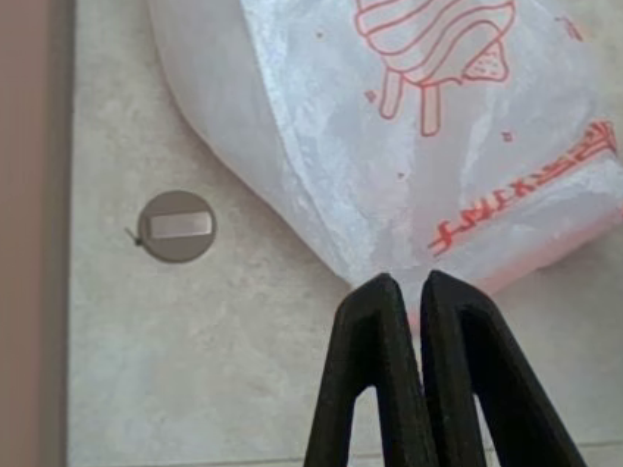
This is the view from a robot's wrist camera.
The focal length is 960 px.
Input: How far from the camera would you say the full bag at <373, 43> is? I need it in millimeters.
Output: 698 mm
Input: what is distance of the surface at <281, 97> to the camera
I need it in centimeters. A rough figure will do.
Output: 67 cm
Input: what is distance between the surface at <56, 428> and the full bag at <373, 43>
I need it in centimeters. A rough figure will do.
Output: 35 cm
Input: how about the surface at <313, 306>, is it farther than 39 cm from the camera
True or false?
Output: true
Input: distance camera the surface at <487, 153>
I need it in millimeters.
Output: 672 mm
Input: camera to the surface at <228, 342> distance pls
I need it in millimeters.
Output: 698 mm
